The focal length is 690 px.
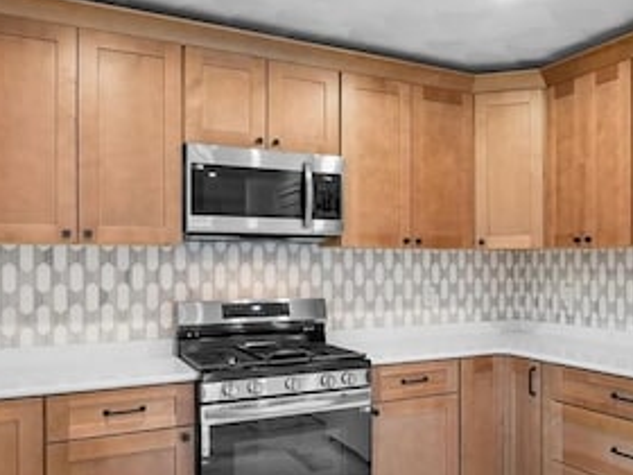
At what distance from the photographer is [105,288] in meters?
3.37

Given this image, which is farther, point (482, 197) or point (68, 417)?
point (482, 197)

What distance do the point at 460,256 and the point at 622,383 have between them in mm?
1591

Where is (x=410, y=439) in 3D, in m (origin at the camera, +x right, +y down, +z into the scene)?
(0.47, 1.01, 3.37)

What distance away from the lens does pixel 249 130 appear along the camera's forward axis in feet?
11.0

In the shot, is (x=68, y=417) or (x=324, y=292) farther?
(x=324, y=292)

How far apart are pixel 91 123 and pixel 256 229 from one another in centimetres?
81

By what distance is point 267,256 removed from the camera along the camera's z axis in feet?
12.1

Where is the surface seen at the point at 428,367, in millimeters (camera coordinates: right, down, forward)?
(572, 659, 3424)

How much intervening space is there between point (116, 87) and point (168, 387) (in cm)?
129

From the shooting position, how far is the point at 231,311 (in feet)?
11.5

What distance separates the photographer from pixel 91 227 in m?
3.07

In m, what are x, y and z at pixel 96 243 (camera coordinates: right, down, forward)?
(-0.89, 0.03, 3.06)

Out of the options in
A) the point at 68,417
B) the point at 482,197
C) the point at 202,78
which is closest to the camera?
the point at 68,417

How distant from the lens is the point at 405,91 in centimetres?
375

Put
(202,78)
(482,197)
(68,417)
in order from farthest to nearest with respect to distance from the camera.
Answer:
(482,197)
(202,78)
(68,417)

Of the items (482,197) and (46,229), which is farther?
(482,197)

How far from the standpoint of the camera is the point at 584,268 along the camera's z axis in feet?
12.6

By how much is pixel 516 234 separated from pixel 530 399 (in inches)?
35.8

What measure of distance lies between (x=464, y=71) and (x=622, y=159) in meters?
1.16

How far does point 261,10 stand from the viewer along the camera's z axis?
3.15m

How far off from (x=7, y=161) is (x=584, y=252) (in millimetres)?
2900

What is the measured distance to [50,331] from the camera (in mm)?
3278
